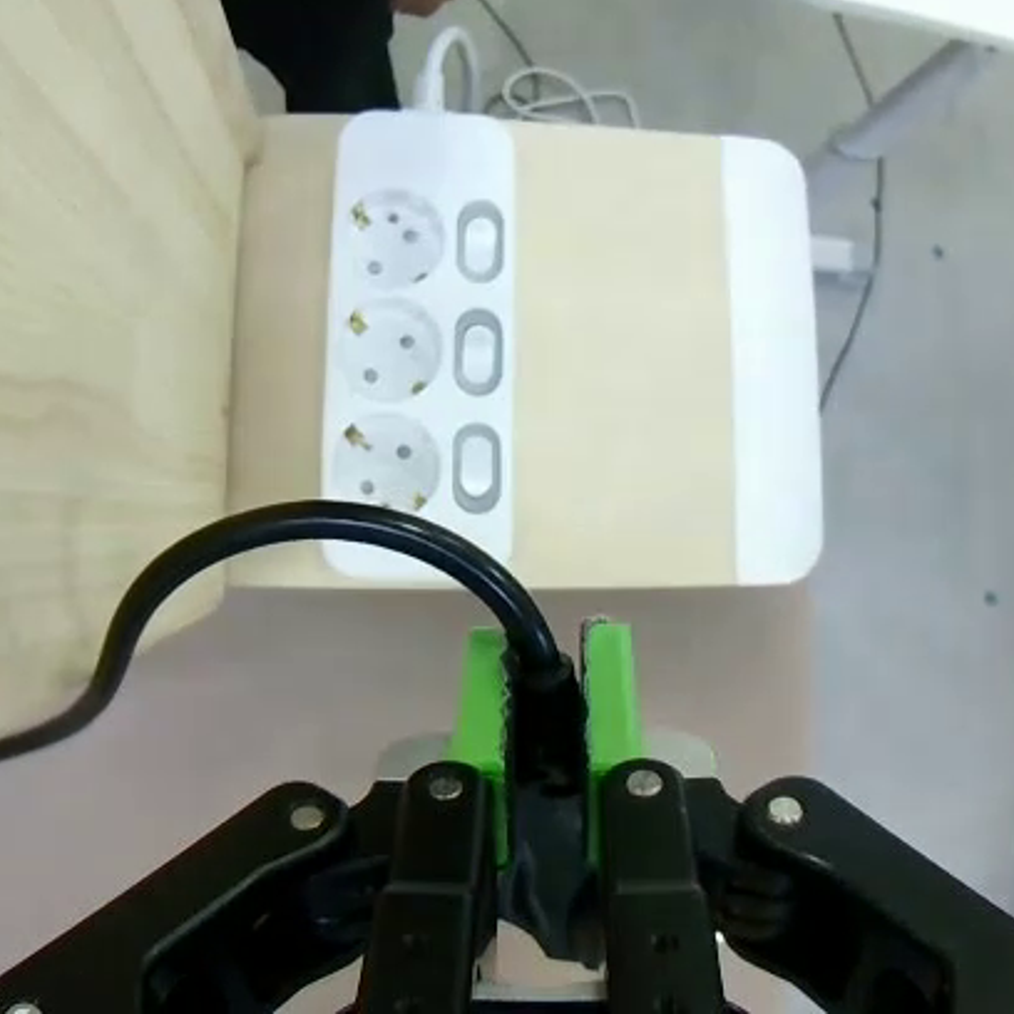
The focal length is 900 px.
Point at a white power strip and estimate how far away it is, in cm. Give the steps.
Pixel: (418, 403)
Edge pixels: (330, 334), (514, 337)
Size in pixels = √((514 − 330)² + (337 − 334)²) = 184 px
Real size ≈ 6.8 cm
Distance from the camera = focal length × real size ÷ size in pixels = 900 × 6.8 ÷ 184 = 33.3 cm
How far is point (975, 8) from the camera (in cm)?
50.1
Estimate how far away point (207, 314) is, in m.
0.304
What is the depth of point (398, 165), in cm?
33.1
